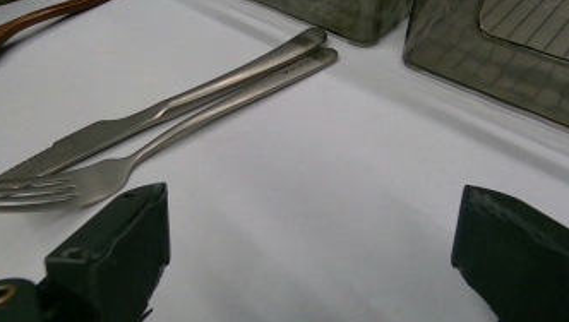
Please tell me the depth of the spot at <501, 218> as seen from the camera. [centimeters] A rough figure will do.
Approximately 8 centimeters.
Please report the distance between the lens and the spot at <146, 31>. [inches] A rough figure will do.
Approximately 10 inches.
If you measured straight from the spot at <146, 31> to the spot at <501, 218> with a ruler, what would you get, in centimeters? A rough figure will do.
Approximately 24 centimeters.
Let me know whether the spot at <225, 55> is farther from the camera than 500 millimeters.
No.
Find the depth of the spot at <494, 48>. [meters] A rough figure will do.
Approximately 0.18 meters.
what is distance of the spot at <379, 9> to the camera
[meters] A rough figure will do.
Approximately 0.21 meters.
